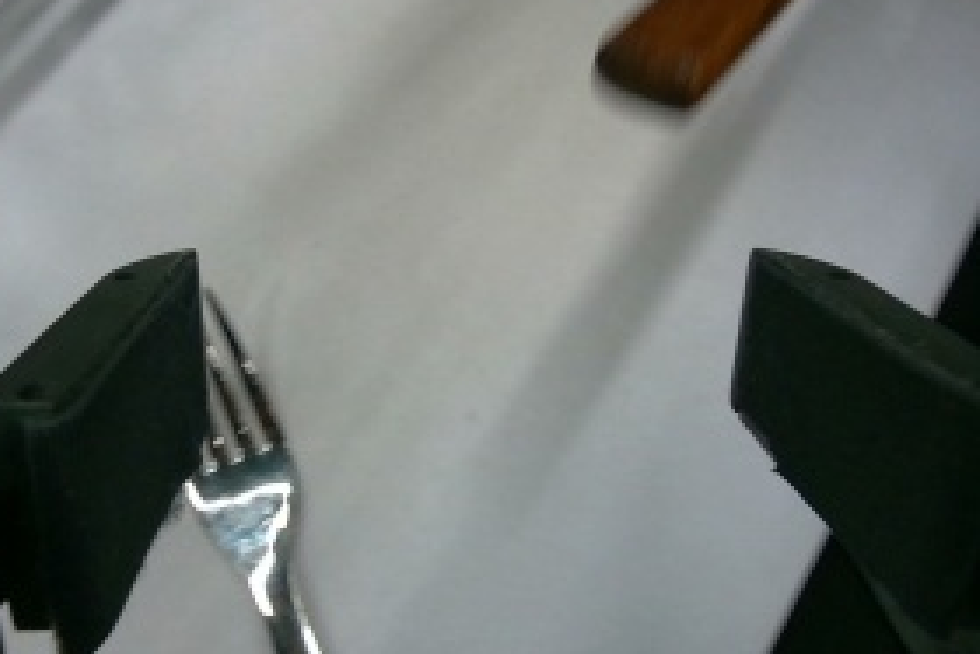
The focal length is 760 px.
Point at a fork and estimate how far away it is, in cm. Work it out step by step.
Position in the image: (246, 484)
Endpoints: (215, 298), (261, 613)
Size in the image = √((261 - 215)² + (613 - 298)²) = 318 px
Physical size ≈ 7.2 cm
Depth = focal length × physical size / size in the image = 760 × 7.2 / 318 = 17.2 cm
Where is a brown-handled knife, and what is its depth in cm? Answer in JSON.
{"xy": [673, 50], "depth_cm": 11.3}
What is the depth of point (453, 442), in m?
0.182
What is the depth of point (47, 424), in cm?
6.2
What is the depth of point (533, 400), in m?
0.187
